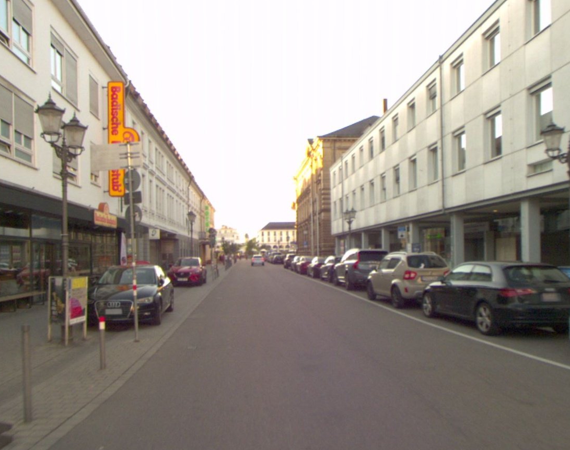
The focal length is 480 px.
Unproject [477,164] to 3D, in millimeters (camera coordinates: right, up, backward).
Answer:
(8519, 2625, -21557)

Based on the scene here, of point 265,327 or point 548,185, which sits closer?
point 265,327

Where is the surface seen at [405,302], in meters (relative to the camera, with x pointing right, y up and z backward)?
(3.27, -2.13, -12.98)

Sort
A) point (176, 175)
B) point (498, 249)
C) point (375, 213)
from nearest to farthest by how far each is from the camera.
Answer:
point (498, 249) → point (375, 213) → point (176, 175)

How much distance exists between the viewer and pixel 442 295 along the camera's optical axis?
35.0ft

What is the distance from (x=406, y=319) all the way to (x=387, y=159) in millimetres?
24752

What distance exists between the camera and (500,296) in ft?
28.0

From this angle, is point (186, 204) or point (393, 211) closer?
point (393, 211)

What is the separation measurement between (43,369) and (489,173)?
1870cm

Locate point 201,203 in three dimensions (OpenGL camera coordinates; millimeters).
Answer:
(-12883, 3123, -73453)

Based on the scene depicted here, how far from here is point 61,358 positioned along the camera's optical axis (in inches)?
317

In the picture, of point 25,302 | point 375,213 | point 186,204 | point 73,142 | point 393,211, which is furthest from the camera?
point 186,204

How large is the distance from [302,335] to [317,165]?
62793 millimetres

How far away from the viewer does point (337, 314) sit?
42.0ft

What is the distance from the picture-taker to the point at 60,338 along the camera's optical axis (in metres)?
8.62

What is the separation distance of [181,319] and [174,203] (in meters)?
35.3

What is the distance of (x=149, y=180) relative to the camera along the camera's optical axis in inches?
1347

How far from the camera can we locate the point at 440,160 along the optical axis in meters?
25.6

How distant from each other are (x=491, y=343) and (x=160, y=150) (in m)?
34.5

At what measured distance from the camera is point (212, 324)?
11479mm

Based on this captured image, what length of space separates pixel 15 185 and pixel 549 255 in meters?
21.2

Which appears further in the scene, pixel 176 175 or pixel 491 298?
pixel 176 175

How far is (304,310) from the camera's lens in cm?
1380
